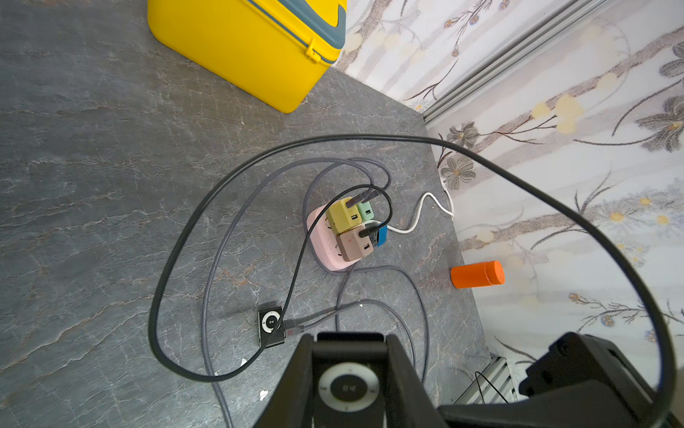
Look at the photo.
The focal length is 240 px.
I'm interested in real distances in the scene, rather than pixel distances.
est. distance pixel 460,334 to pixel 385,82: 649 mm
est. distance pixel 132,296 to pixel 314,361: 246 mm
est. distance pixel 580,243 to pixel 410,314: 461 mm
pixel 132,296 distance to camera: 225 mm
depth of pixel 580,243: 575 mm
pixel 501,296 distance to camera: 699 mm
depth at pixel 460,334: 577 mm
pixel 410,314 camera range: 479 mm
